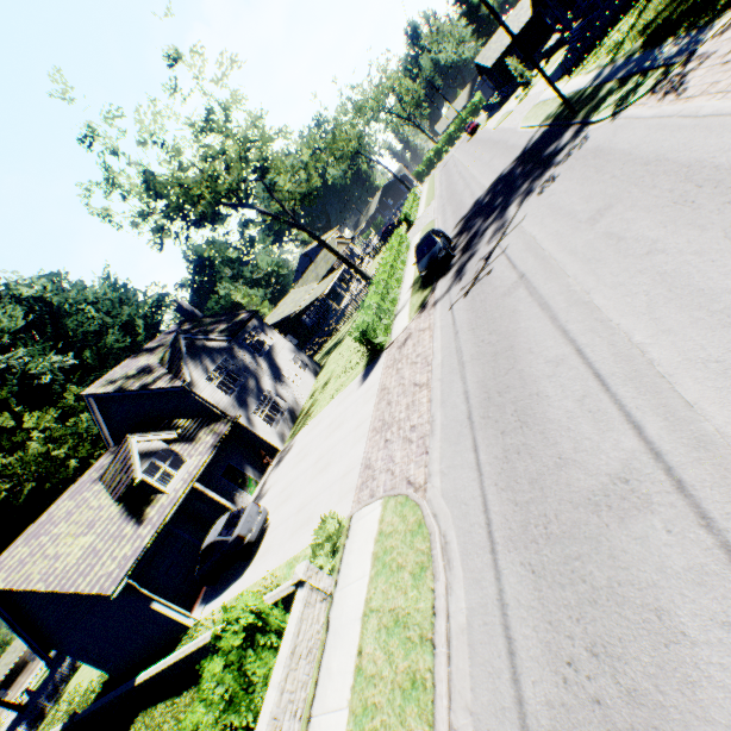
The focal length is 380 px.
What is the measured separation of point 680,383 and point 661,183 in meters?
6.21

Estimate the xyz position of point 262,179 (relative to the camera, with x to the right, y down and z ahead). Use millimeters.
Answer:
(-9259, -16814, 34778)

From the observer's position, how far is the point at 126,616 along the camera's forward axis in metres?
15.9

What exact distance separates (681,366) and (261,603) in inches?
354

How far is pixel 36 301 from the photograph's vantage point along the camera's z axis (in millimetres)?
48192

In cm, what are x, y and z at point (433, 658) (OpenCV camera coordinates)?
(99, 423, 542)

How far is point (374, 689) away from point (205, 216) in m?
33.1

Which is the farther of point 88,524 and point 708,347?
point 88,524

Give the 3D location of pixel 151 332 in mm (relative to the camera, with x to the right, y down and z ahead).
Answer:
(-33743, -5159, 60729)

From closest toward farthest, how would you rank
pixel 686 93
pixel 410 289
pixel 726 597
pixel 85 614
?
pixel 726 597 → pixel 686 93 → pixel 85 614 → pixel 410 289

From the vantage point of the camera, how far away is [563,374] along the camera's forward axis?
7248 mm

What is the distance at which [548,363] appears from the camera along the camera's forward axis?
25.7ft

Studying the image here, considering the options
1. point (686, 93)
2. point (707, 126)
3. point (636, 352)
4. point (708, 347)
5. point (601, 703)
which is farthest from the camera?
point (686, 93)

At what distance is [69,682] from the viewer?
32.2m

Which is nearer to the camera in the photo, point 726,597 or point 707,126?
point 726,597

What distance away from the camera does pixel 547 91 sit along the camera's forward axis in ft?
97.7

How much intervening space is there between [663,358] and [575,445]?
1.82 metres

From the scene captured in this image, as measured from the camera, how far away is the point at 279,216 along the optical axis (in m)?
32.8

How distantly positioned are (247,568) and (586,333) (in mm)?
14251

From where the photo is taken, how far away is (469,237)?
790 inches

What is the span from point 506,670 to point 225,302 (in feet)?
260

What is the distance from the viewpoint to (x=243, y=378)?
85.3 feet

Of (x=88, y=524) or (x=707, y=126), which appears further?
(x=88, y=524)
